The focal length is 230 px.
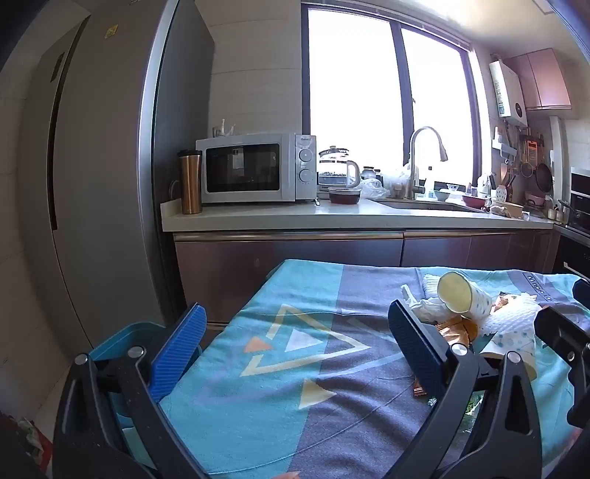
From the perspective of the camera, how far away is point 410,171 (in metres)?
1.092

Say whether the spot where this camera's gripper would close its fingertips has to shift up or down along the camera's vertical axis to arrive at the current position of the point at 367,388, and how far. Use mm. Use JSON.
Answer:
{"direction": "down", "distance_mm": 114}

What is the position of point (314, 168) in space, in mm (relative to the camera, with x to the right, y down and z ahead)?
(65, -255, 800)

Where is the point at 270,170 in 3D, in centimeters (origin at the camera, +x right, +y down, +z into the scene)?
(-9.3, -23.8, 76.2)

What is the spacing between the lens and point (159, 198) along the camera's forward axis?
0.601m

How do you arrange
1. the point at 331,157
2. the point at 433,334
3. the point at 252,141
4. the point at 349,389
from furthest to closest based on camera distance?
the point at 331,157
the point at 252,141
the point at 349,389
the point at 433,334

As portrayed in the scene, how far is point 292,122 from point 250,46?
547 millimetres

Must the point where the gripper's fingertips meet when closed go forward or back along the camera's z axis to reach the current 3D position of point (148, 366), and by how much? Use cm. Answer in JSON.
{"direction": "back", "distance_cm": 7.4}

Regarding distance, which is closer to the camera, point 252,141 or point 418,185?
point 252,141

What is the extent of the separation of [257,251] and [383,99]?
1.246 m

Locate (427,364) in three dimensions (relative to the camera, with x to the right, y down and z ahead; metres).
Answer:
(0.048, 0.046, 0.063)

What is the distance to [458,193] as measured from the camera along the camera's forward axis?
1.128 m

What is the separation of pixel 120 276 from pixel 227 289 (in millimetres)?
363

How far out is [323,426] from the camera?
0.144 meters

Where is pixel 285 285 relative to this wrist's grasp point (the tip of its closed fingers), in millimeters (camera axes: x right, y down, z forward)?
(-19, 48, 270)

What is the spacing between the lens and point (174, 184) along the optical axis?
0.671 meters

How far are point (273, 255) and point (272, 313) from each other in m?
0.347

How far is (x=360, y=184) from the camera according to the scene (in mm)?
1074

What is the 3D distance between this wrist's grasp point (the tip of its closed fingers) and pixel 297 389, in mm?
125

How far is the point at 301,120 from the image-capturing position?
107.6cm

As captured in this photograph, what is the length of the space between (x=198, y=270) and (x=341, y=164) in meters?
0.777

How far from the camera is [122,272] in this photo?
53.8 centimetres

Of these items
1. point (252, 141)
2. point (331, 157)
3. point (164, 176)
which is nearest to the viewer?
point (164, 176)

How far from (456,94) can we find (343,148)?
123.6 cm

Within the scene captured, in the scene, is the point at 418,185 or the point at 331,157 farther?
the point at 418,185

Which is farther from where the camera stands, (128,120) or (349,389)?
(128,120)

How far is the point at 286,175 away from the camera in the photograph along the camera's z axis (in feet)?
2.445
